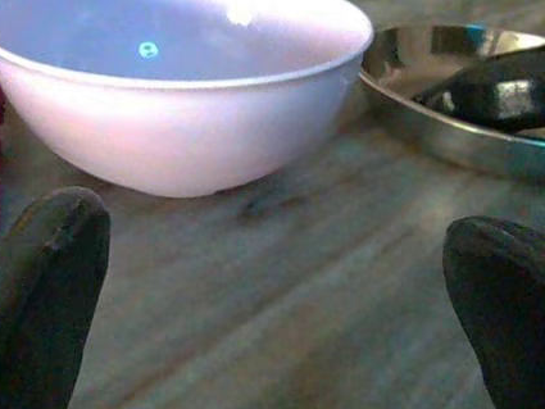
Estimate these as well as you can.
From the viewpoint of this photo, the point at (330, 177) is 20.9cm away.
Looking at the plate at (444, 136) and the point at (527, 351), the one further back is the plate at (444, 136).
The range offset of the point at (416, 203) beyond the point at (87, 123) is 4.8cm.
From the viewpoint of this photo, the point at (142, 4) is 24.3cm away.
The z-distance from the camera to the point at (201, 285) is 15.4cm.
